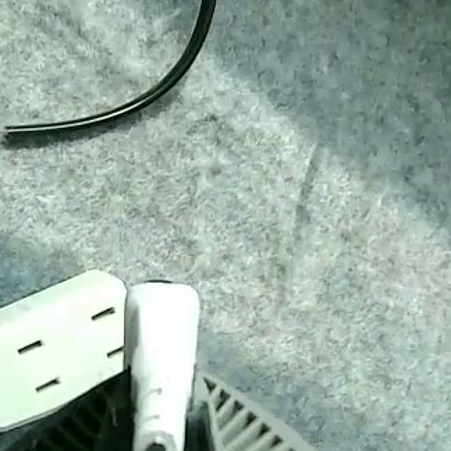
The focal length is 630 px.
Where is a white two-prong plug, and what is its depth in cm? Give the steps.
Location: (162, 348)
Edges: (154, 441), (164, 282)
Apparent span = sqrt((164 - 154)^2 + (441 - 282)^2) = 159 px
Physical span ≈ 3.2 cm
Depth = focal length * physical span / apparent span = 630 * 3.2 / 159 = 12.7 cm
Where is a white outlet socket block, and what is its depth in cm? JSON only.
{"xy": [43, 348], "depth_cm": 17.3}
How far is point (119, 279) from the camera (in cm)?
19.8
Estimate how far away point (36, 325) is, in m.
0.171
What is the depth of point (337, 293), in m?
0.243
